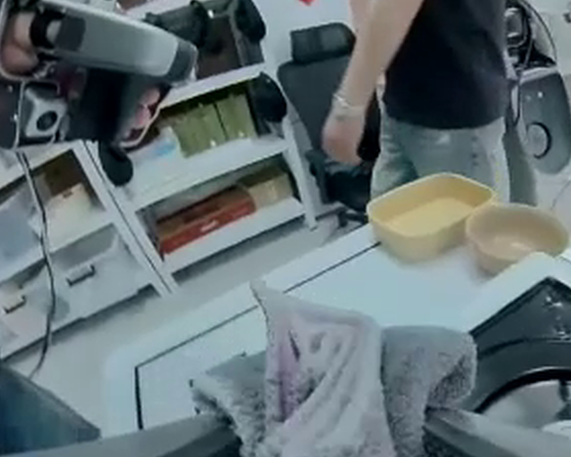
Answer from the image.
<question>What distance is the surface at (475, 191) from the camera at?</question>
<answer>The surface at (475, 191) sits about 40.8 cm away.</answer>
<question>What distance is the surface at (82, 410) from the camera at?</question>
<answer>The surface at (82, 410) sits about 129.8 cm away.</answer>
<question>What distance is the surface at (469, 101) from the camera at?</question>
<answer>The surface at (469, 101) sits about 58.0 cm away.</answer>
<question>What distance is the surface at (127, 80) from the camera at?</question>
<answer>The surface at (127, 80) sits about 19.4 cm away.</answer>
